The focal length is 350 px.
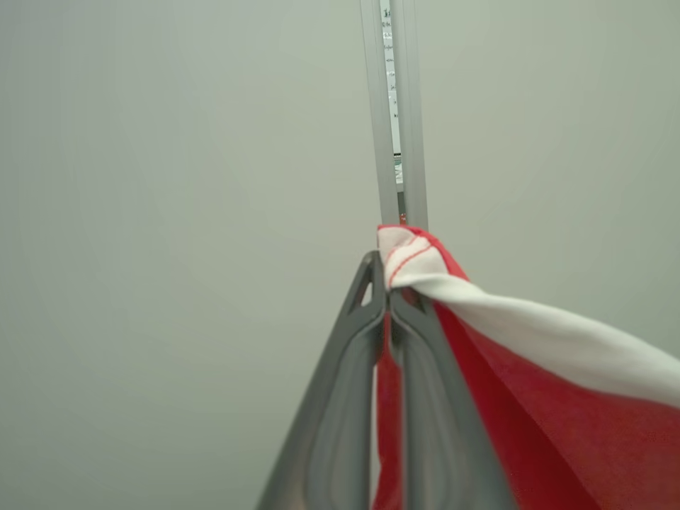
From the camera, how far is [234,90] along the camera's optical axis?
1.643 ft

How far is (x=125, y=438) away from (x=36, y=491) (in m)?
0.169

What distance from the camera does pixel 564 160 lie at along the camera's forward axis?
1.946ft

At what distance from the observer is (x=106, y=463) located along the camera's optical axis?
57.8 centimetres

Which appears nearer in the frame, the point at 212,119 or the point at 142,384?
the point at 212,119

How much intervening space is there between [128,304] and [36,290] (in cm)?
12.1

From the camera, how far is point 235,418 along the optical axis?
0.594 m

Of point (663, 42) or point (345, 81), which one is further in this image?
point (663, 42)

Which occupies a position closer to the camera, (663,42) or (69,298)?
(69,298)

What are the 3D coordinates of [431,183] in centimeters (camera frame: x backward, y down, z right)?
(-56.8, -12.0, 15.5)

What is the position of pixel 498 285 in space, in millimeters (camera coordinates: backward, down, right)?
(-620, 56, 295)

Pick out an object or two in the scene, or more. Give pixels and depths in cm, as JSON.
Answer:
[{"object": "grey post", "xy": [411, 113], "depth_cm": 54.2}]

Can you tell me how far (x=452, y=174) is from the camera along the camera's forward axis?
1.869 ft

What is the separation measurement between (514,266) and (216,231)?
20.43 inches

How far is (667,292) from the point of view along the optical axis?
686 mm

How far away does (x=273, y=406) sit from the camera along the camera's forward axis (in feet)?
1.972

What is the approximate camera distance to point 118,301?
0.533 meters

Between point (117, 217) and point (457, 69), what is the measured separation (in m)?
0.564
